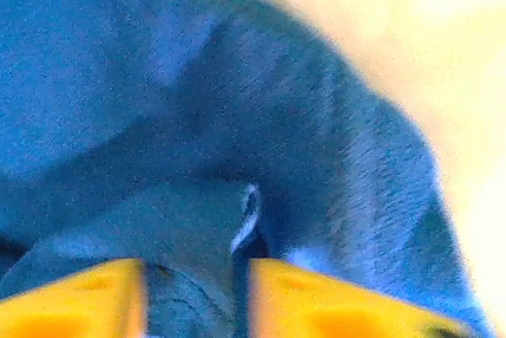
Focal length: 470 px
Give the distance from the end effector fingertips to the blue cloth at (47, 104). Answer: 6.7 cm.
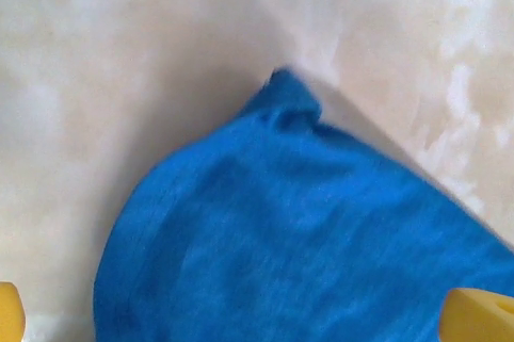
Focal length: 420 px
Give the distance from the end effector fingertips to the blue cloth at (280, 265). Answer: 7.7 cm.
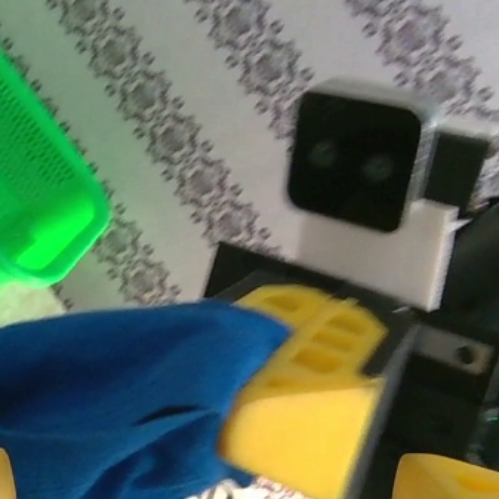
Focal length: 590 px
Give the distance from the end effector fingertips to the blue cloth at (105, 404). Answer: 4.4 cm.
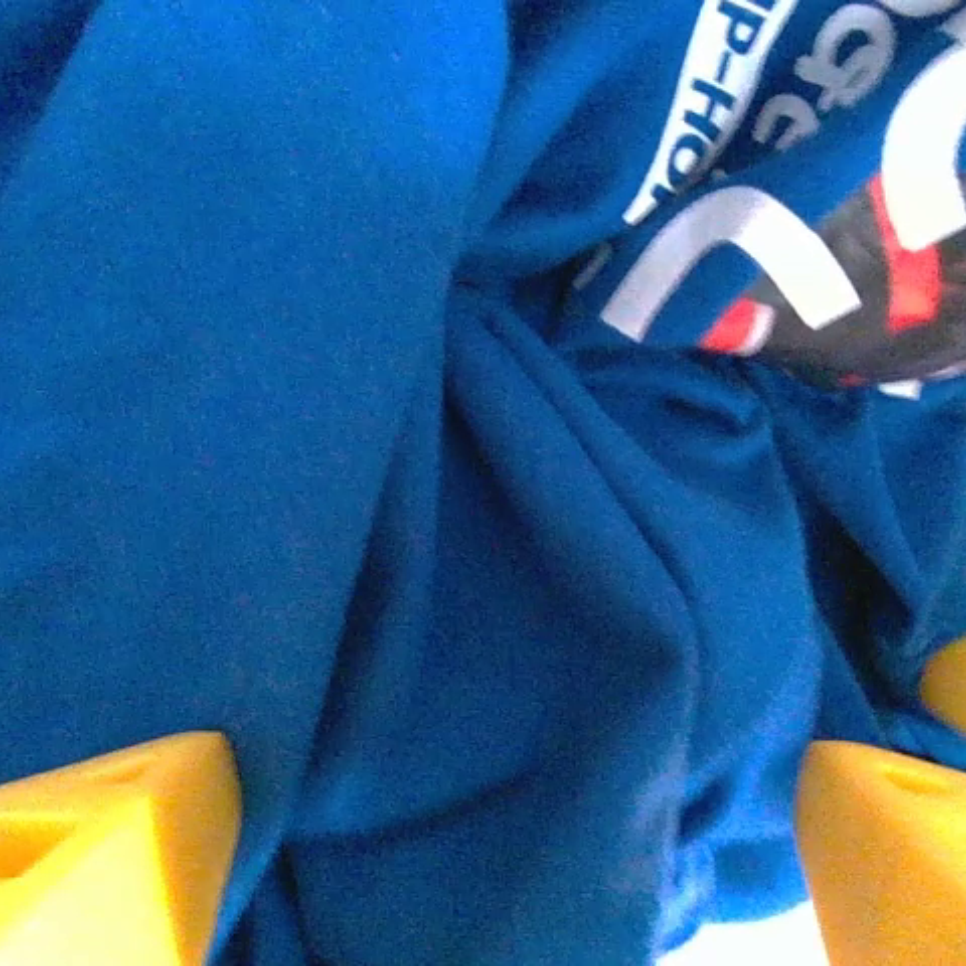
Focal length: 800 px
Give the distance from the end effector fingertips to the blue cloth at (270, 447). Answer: 4.9 cm.
